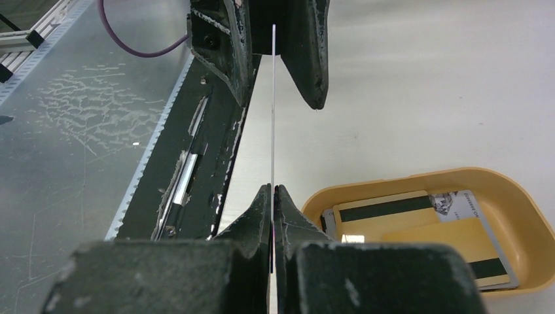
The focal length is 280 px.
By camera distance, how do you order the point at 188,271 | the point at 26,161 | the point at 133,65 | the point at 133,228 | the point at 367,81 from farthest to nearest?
the point at 133,65
the point at 26,161
the point at 367,81
the point at 133,228
the point at 188,271

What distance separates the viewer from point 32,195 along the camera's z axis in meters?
0.37

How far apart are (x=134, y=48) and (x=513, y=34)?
1.988 ft

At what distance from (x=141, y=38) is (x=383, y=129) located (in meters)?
0.48

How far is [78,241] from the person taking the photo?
321 mm

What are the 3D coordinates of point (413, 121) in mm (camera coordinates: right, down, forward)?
(163, -43, 333)

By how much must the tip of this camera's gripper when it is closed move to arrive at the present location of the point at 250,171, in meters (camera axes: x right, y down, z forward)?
(-0.028, -0.001, 0.186)

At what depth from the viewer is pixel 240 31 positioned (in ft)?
0.39

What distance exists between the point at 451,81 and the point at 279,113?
223 mm

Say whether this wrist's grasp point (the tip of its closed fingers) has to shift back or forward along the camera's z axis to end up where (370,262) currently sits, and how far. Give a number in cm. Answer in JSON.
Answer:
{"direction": "back", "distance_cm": 11.7}

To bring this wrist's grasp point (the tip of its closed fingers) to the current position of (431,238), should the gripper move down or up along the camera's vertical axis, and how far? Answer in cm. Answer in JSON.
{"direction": "down", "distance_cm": 5.3}

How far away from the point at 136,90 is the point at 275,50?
348mm

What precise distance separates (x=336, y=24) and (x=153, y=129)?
1.091 ft

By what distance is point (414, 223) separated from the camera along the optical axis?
257 mm

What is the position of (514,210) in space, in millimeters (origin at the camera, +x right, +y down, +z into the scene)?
(202, 45, 238)

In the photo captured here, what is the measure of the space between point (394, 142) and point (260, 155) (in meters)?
0.16

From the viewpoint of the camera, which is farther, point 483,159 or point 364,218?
point 483,159

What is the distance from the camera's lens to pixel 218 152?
0.36 metres

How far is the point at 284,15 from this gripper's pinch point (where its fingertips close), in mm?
107

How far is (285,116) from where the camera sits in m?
0.37

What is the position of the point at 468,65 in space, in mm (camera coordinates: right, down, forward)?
(252, -121, 366)

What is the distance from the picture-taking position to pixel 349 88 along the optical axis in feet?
1.25

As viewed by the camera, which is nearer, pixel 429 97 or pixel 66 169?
pixel 429 97

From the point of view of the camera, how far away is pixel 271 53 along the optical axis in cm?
18.8

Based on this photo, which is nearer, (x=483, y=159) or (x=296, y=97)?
(x=483, y=159)

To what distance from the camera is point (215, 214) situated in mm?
312

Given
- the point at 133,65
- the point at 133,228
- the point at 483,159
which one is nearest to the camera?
the point at 483,159
